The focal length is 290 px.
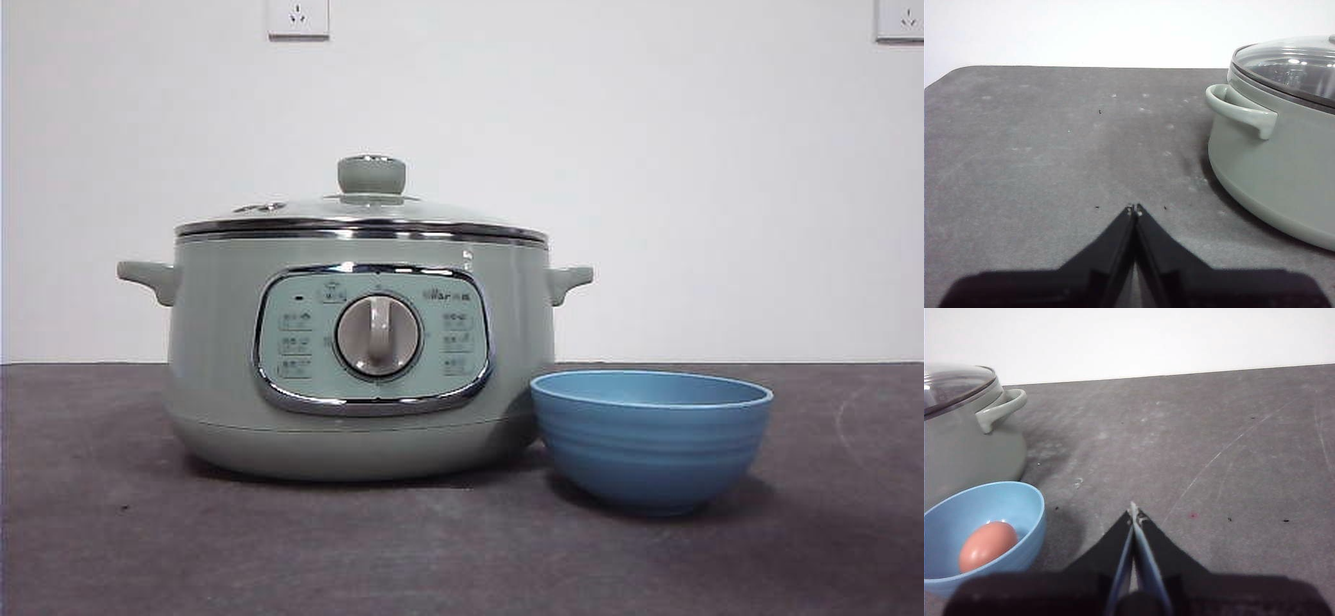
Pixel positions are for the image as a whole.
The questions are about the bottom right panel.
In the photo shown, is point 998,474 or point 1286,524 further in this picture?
point 998,474

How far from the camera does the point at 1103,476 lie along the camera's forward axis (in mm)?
396

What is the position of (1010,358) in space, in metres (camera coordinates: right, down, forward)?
(-0.353, -0.293, 0.826)

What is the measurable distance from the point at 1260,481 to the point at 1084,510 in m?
0.209

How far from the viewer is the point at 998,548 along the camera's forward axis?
0.255m

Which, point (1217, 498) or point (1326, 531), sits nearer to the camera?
point (1326, 531)

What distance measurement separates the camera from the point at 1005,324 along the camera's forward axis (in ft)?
2.551

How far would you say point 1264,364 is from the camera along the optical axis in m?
0.709

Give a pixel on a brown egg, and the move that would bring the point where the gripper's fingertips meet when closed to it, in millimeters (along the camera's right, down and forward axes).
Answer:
(987, 544), offset (-129, 47, 121)

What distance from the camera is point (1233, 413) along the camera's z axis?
51.3 centimetres

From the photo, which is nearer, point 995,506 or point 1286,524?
point 1286,524

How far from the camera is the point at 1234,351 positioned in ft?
2.322

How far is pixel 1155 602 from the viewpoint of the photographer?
0.246 ft

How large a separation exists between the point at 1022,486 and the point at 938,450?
8.4 cm

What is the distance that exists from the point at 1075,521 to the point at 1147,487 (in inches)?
3.80

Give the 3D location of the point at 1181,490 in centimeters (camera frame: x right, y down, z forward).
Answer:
(5.6, 3.5, 34.8)

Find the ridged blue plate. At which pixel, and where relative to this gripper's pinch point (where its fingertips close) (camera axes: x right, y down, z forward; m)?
[985, 529], offset (-0.136, 0.037, 0.134)

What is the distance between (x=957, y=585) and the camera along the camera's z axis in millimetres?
209

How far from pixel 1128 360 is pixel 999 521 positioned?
0.596 m
